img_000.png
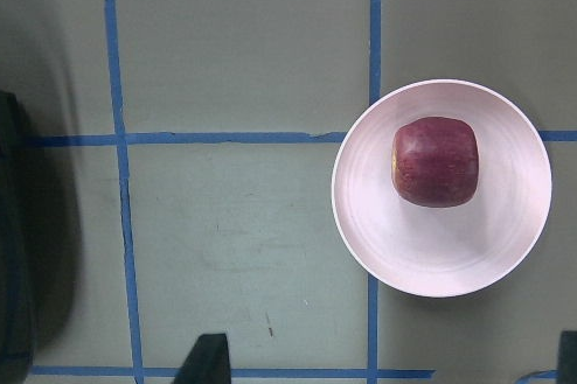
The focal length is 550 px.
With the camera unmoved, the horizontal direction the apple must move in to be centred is left.
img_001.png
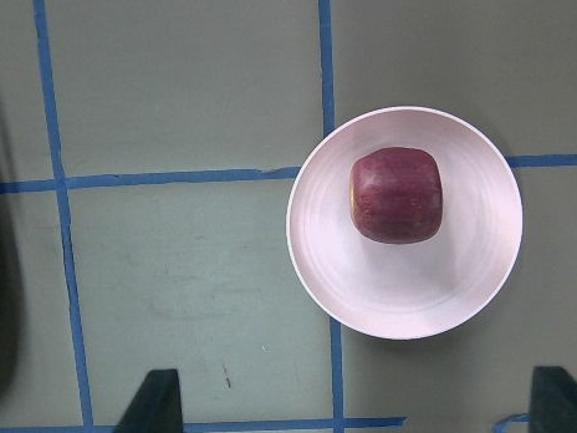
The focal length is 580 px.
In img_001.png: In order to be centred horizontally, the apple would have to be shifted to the left.
